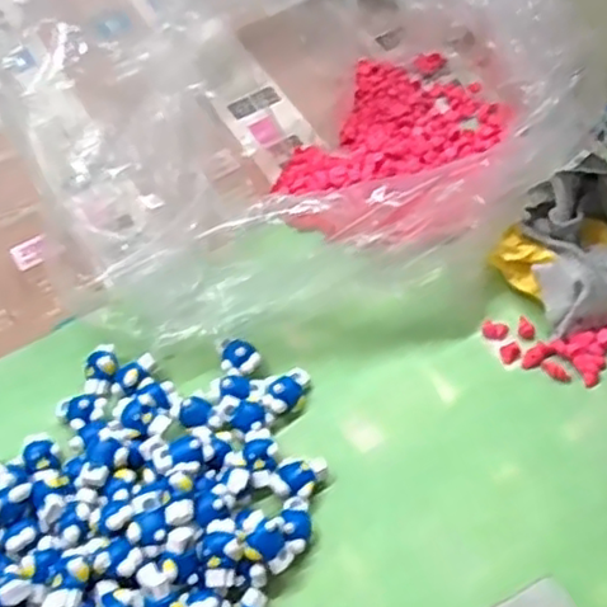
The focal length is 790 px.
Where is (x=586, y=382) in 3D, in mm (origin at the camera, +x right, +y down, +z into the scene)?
(118, 33, 321)

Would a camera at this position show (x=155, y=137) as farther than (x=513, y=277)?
Yes

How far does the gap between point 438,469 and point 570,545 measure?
0.056m

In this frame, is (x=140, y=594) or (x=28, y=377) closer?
(x=140, y=594)

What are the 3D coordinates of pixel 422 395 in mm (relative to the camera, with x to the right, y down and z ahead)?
(50, 38, 323)

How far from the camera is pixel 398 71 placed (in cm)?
43.0

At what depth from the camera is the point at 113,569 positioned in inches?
10.59

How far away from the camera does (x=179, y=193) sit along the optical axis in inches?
13.65

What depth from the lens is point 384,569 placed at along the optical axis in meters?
0.286

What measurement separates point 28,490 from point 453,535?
0.519 feet

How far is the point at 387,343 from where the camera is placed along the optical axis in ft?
1.108

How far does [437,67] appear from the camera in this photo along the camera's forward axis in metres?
0.429

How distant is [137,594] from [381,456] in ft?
0.343

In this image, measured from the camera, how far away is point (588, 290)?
0.322 m

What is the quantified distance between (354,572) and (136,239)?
16.0 centimetres

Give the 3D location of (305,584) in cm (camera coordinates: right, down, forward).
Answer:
(0.1, 10.3, 28.6)

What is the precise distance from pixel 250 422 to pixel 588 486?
0.134 metres

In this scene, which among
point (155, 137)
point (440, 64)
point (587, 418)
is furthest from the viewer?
point (440, 64)

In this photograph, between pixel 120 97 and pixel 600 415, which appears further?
pixel 120 97

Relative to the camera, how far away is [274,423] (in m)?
0.322

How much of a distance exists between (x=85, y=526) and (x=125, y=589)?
1.14 inches

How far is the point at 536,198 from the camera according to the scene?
0.350 m

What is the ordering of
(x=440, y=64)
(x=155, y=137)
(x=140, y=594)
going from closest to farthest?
1. (x=140, y=594)
2. (x=155, y=137)
3. (x=440, y=64)
